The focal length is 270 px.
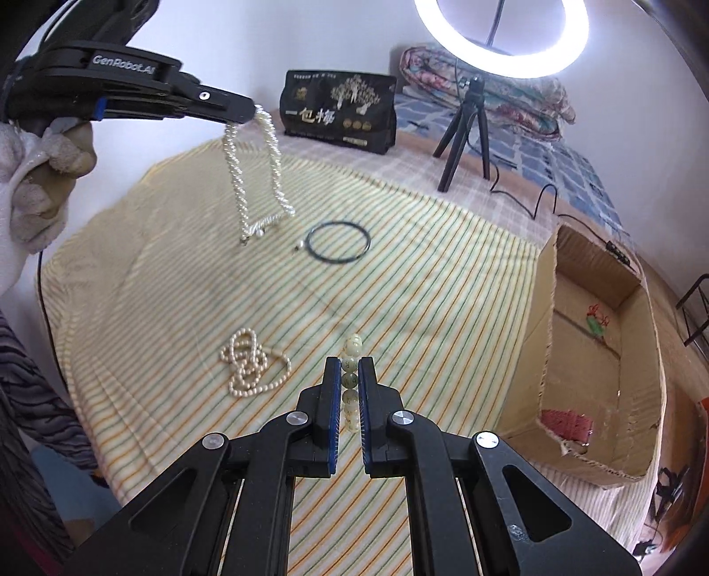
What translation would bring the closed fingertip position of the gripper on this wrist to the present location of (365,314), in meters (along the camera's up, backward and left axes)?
(0.019, -0.107, -0.013)

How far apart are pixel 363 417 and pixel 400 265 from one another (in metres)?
0.21

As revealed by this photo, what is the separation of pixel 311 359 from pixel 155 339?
154 mm

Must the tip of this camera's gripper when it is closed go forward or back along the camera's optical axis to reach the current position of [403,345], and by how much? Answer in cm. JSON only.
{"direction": "forward", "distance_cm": 9.2}

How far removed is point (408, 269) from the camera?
0.27m

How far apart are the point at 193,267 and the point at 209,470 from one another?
0.852 feet

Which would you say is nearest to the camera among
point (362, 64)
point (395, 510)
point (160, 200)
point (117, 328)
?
point (395, 510)

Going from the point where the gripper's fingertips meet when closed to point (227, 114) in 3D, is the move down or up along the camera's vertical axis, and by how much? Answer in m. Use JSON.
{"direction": "up", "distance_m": 0.145}

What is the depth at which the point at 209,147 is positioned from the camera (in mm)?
447

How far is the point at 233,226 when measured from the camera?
30.3cm

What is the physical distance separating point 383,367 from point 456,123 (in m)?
0.43

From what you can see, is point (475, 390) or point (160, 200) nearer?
point (475, 390)

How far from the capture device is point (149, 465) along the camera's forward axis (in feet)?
0.46

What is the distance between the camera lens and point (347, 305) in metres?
0.24

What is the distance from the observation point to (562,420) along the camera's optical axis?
0.12 metres

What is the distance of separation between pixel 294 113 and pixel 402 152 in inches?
9.12

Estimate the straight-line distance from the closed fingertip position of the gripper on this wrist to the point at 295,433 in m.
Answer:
0.06

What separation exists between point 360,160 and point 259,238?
0.797 feet

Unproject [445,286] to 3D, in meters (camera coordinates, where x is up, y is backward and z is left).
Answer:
(0.009, -0.261, -0.097)

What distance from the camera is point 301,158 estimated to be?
1.378 ft

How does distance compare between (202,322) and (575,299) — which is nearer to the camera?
(202,322)

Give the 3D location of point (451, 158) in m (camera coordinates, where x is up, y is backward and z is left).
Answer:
(0.214, -0.370, -0.161)

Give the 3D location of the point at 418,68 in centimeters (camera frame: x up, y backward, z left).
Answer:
(92.6, -80.6, -28.7)

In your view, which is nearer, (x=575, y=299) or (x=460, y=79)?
(x=575, y=299)

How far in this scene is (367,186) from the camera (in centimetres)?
36.9

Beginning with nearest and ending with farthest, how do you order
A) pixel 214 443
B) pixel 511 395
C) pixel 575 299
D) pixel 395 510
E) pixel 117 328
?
1. pixel 214 443
2. pixel 395 510
3. pixel 511 395
4. pixel 117 328
5. pixel 575 299

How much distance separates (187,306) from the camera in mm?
234
